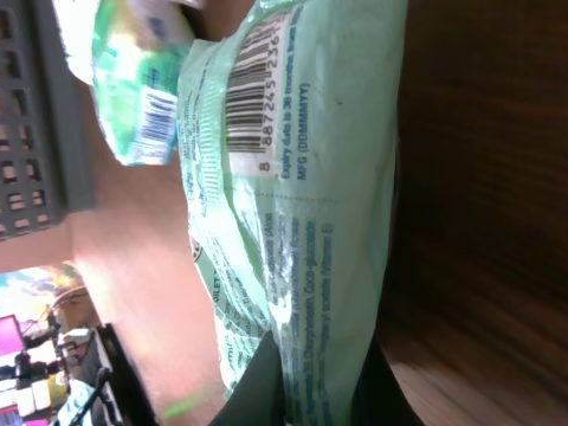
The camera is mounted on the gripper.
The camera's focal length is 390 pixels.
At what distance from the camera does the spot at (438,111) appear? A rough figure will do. approx. 82 mm
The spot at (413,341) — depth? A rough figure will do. approx. 99 mm
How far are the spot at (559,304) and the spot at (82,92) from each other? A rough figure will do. approx. 477 mm
